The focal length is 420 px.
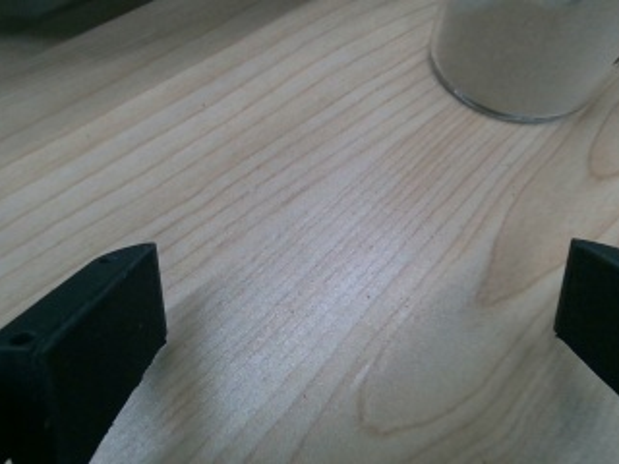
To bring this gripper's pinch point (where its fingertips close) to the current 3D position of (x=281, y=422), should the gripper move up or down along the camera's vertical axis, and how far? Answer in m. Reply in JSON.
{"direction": "down", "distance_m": 0.033}

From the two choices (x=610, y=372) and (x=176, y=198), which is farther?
(x=176, y=198)

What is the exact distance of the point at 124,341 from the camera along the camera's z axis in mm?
69

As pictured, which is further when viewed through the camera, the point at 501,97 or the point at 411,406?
the point at 501,97

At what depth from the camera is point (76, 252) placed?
0.354 feet

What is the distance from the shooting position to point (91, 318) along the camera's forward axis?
0.201 feet

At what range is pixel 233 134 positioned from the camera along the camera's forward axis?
12.5 cm

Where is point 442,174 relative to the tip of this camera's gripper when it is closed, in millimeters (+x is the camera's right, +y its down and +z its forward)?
(26, -24, 5)

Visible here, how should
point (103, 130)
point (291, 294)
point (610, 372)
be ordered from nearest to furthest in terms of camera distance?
1. point (610, 372)
2. point (291, 294)
3. point (103, 130)

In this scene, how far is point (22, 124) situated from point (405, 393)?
132 mm

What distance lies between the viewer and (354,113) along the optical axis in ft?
0.424

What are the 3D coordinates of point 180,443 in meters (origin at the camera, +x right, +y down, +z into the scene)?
(-0.027, 0.044, 0.088)

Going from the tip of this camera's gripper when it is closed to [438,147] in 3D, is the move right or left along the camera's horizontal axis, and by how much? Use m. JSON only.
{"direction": "right", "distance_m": 0.027}

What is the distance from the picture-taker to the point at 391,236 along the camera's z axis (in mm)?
110

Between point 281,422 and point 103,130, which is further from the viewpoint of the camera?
point 103,130

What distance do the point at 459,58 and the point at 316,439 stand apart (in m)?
0.109

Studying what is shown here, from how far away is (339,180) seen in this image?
0.118 m

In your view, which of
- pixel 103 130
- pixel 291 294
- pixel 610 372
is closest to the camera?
pixel 610 372

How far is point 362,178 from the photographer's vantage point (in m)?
0.118

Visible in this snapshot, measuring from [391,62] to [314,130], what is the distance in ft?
0.127

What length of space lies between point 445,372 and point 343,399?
0.024 m

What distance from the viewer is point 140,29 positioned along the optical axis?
0.480ft

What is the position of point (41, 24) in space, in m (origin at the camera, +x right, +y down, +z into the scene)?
(-0.094, -0.073, 0.148)

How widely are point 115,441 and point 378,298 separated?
0.065 m

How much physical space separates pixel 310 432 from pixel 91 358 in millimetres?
48

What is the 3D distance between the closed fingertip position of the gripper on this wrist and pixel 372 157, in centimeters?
3.1

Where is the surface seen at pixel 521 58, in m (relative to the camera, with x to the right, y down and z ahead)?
(0.056, -0.046, 0.110)
